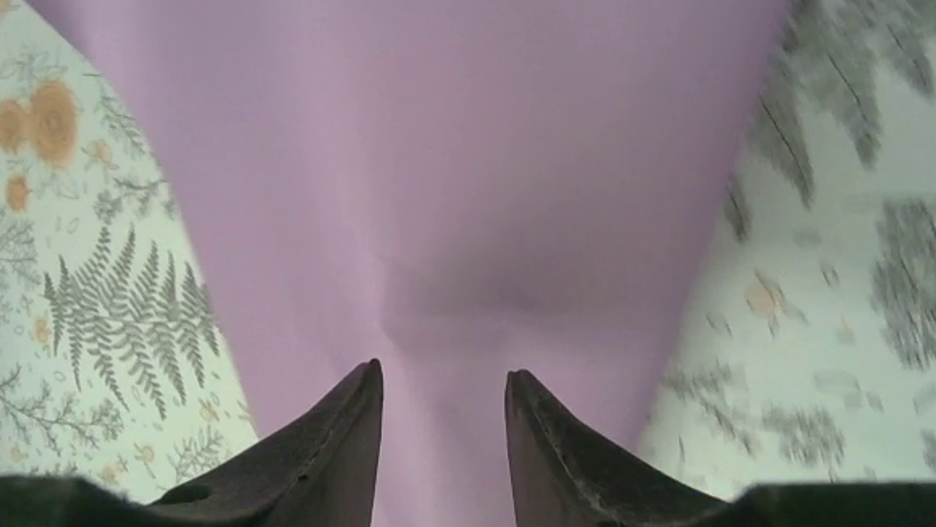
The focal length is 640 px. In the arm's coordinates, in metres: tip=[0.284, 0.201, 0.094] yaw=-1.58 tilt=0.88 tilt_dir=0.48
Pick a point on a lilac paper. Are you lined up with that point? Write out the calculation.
Lilac paper: pixel (443, 136)
Going straight down, the gripper lands at: (562, 330)
Error right in the image: about -0.042 m
Error up in the image: about 0.067 m
Image right, in the arm's axes = (cos(yaw), sin(yaw)) = (cos(-1.58), sin(-1.58)) = (-0.009, -1.000)
Image up, in the arm's axes = (-sin(yaw), cos(yaw)) = (1.000, -0.009)
Move = error right * image right + error up * image up = -0.042 * (-0.009, -1.000) + 0.067 * (1.000, -0.009) = (0.067, 0.041) m
Goal = tip + move = (0.284, 0.201) + (0.067, 0.041) = (0.351, 0.242) m
Length of the move = sqrt(0.067^2 + 0.041^2) = 0.079 m
Lined up (within 0.02 m)? 0.079 >= 0.02, so no
